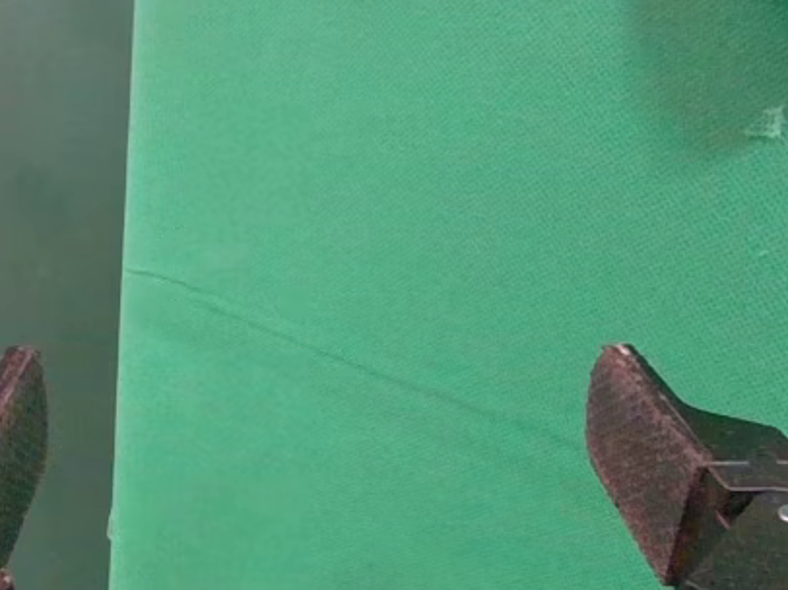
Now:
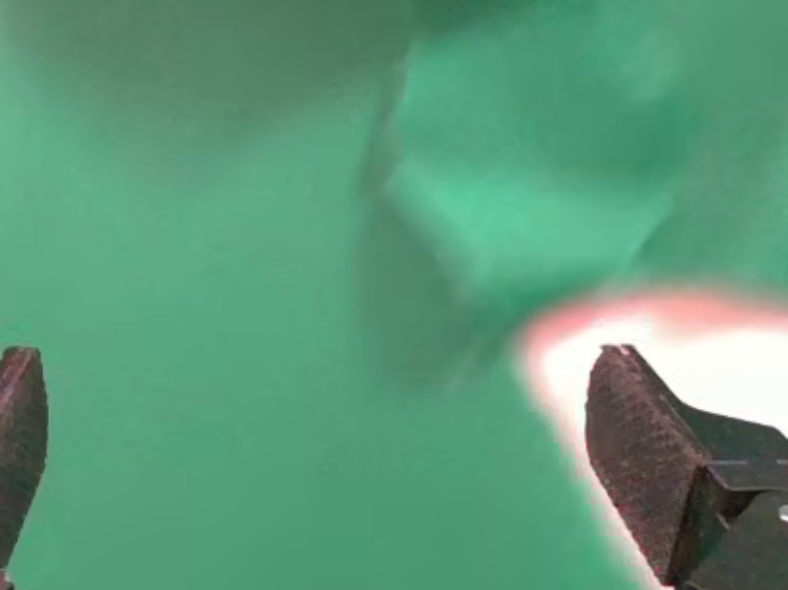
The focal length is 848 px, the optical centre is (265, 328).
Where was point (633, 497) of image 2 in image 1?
on the gripper
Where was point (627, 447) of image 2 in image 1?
on the gripper
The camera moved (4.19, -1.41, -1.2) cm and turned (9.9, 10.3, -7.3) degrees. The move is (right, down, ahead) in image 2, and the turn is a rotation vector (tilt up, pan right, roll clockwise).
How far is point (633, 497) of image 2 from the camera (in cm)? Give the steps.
In image 1: it moves with the camera, so can't triangulate
Depth: about 14.0 cm
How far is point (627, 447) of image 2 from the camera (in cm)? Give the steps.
In image 1: it moves with the camera, so can't triangulate
Depth: about 14.2 cm
